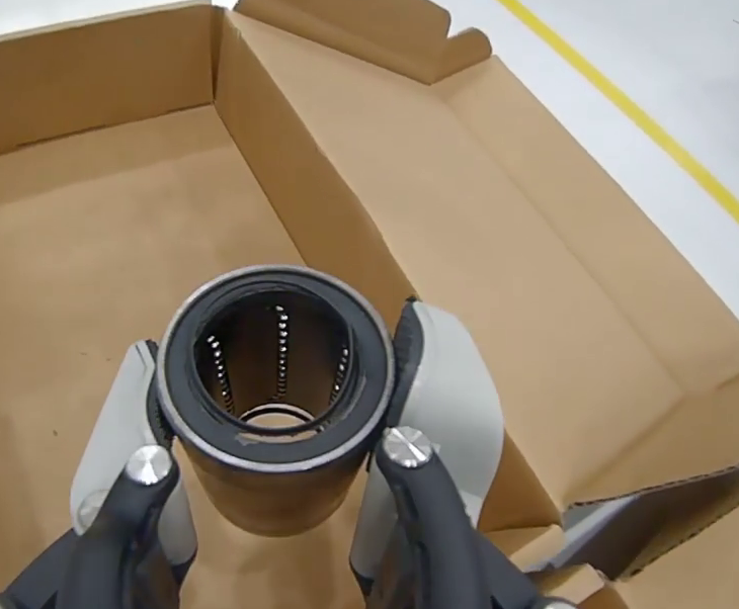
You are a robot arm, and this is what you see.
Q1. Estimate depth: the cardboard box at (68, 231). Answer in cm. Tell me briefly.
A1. 25.0 centimeters from the camera.

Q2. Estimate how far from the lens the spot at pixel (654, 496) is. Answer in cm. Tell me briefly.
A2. It's about 17.4 centimeters away.

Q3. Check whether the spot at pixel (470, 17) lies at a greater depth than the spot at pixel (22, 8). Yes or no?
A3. Yes.

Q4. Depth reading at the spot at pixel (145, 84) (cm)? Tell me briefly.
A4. The spot at pixel (145, 84) sits about 28.7 centimeters away.

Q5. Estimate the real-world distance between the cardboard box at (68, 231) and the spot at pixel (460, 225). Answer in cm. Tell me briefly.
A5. Close to 21.5 centimeters.

